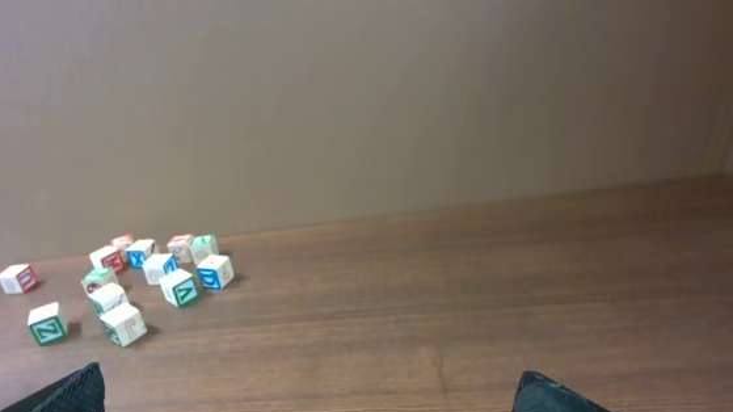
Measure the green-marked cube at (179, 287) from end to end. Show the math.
Physical size ≈ 3.8 cm
Endpoints: (164, 296), (195, 280)
Size in the image = √((195 - 164)² + (296 - 280)²) = 35 px
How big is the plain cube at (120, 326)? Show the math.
Physical size ≈ 3.7 cm
Endpoints: (107, 333), (141, 316)
Size in the image = √((141 - 107)² + (333 - 316)²) = 38 px
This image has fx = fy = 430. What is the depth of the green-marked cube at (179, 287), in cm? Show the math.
Depth = focal length × physical size / size in the image = 430 × 3.8 / 35 = 46.7 cm
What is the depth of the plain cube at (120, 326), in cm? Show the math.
Depth = focal length × physical size / size in the image = 430 × 3.7 / 38 = 41.9 cm
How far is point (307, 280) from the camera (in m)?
0.502
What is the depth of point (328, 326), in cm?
41.8
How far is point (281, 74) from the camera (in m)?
0.555
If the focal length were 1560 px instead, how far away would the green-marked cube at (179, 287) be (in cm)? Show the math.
Depth = focal length × physical size / size in the image = 1560 × 3.8 / 35 = 169.4 cm
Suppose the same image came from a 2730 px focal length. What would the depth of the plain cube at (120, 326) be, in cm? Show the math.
Depth = focal length × physical size / size in the image = 2730 × 3.7 / 38 = 265.8 cm
